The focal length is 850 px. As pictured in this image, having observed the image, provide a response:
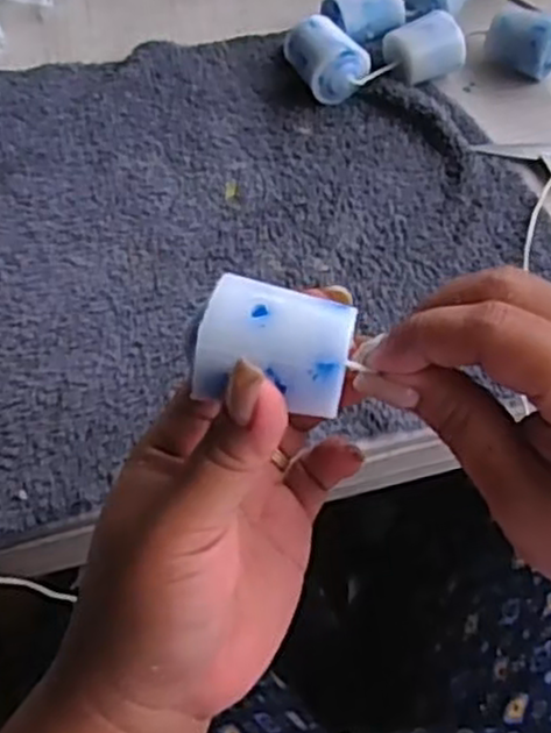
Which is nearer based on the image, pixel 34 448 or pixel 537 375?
pixel 537 375

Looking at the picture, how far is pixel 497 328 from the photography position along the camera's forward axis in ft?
0.755

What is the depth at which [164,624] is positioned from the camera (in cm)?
24.6

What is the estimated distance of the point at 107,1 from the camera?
1.830 feet

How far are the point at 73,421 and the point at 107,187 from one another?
142 mm

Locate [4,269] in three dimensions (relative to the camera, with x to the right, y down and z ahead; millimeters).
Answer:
(-140, -51, 450)

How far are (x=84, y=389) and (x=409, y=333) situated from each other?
21.3 cm

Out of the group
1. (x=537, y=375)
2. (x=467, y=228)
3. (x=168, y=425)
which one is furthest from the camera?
(x=467, y=228)

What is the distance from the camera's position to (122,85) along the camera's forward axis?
1.673 ft

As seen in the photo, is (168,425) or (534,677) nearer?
(168,425)

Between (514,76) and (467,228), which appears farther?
(514,76)

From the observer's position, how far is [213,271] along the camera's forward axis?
44.1 cm

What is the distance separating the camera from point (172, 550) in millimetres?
243

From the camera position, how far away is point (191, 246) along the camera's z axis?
0.451 metres

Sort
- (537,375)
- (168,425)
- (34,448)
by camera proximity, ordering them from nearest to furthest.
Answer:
(537,375) < (168,425) < (34,448)

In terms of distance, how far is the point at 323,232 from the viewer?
1.484 ft

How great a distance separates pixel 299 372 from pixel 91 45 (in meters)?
0.385

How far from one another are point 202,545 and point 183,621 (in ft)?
0.070

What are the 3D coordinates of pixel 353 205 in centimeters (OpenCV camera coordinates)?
(4.3, -8.9, 46.0)

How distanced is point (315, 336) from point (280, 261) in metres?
0.209

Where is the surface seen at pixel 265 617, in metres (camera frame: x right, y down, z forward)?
(-0.003, 0.081, 0.285)

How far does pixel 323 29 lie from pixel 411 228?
133 mm

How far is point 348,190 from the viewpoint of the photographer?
0.466m
